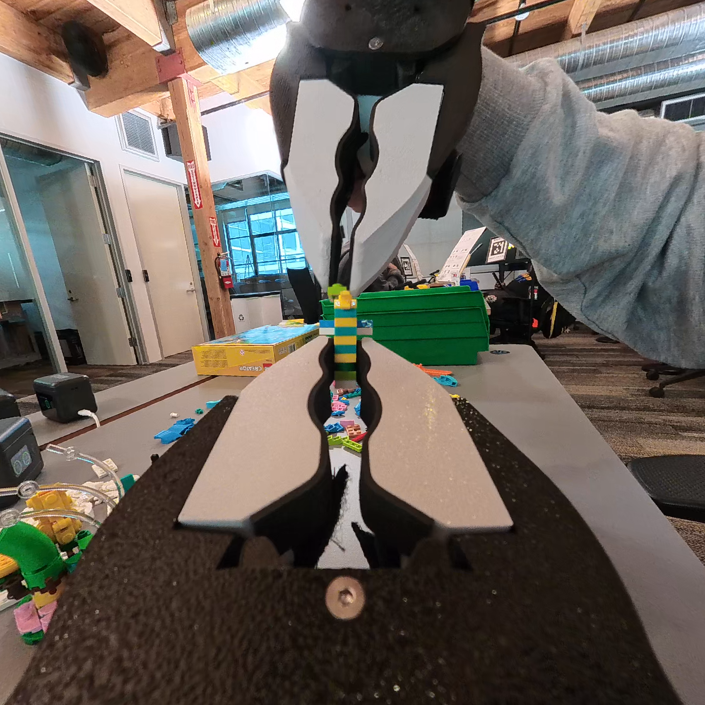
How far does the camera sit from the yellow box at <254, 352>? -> I'd estimate 60.8 cm.
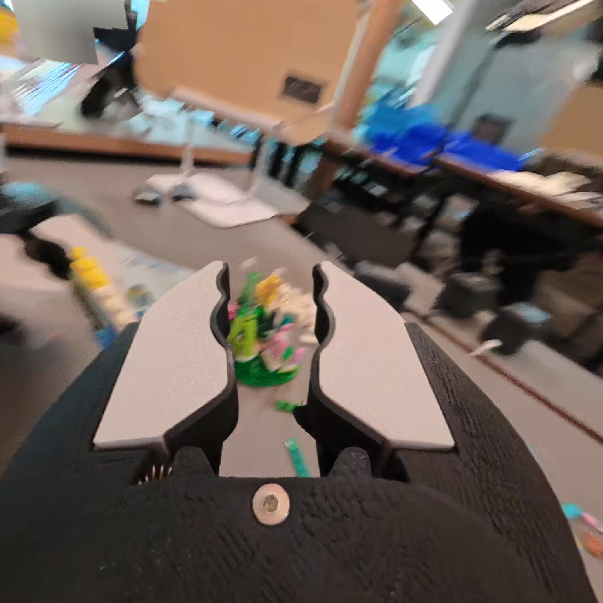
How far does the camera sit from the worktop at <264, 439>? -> I'd estimate 25.1 cm.
